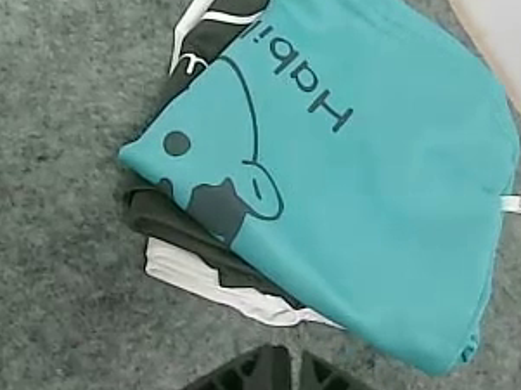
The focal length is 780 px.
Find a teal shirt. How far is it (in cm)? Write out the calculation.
Position in the image: (345, 153)
Edges: (226, 51), (492, 263)
Apparent size = √((492 - 226)² + (263 - 51)²) = 340 px
Actual size ≈ 13.9 cm
Depth = focal length × actual size / apparent size = 780 × 13.9 / 340 = 31.9 cm
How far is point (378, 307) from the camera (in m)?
0.297
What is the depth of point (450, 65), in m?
0.359
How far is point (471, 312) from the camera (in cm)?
30.9
